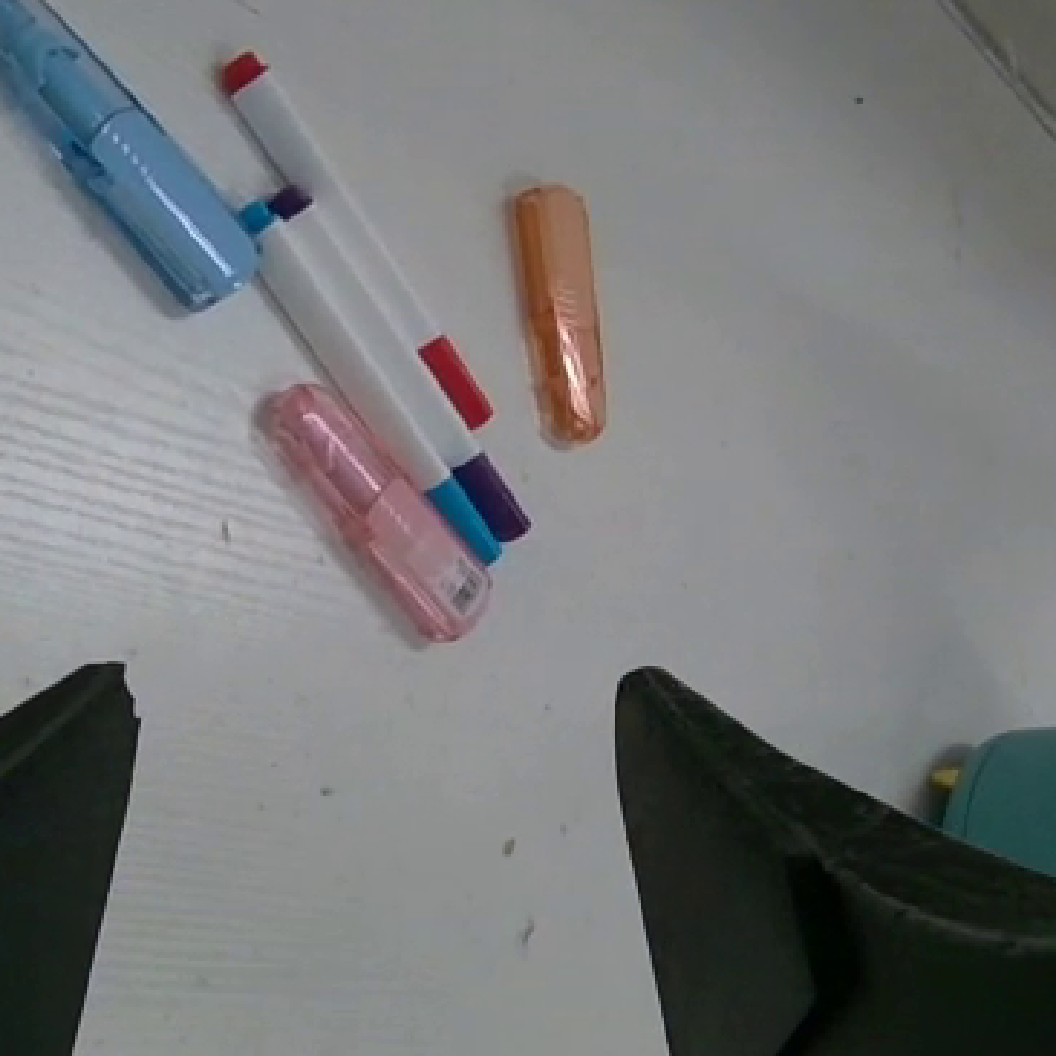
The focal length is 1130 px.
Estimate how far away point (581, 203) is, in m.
0.38
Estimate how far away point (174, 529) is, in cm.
27.8
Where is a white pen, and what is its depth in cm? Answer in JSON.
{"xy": [249, 85], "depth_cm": 29.8}
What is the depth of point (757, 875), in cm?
8.8
